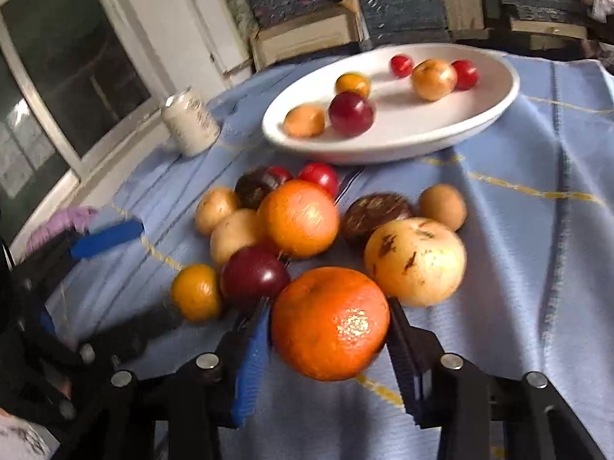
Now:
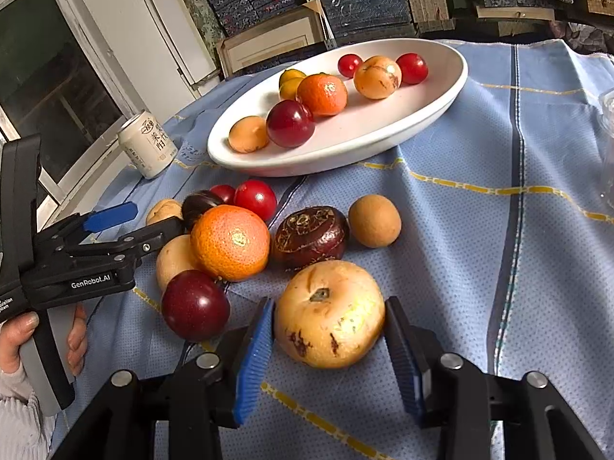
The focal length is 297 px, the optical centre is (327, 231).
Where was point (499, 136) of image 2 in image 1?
[544, 145]
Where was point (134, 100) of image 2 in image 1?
[165, 83]
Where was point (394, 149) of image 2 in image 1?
[451, 148]
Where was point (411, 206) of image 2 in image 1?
[470, 200]
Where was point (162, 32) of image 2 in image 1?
[196, 18]
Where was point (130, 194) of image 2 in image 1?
[167, 172]
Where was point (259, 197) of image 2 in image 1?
[324, 180]
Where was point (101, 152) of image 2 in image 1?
[129, 131]
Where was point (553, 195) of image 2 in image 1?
[592, 202]
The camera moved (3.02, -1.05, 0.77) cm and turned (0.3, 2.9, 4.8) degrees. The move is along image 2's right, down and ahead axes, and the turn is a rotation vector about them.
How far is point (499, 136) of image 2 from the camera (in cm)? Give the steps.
In image 1: (544, 145)
Lens distortion: too large to triangulate
Depth ≈ 17.1 cm
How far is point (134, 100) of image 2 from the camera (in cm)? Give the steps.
In image 1: (165, 83)
Lens distortion: too large to triangulate
Depth ≈ 113.3 cm
